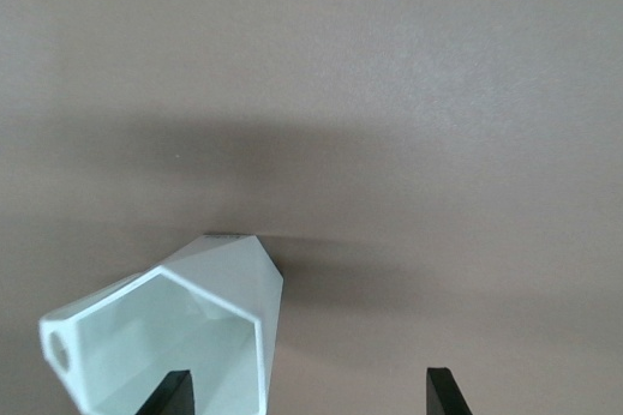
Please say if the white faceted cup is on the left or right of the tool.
left

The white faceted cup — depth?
28.9 cm

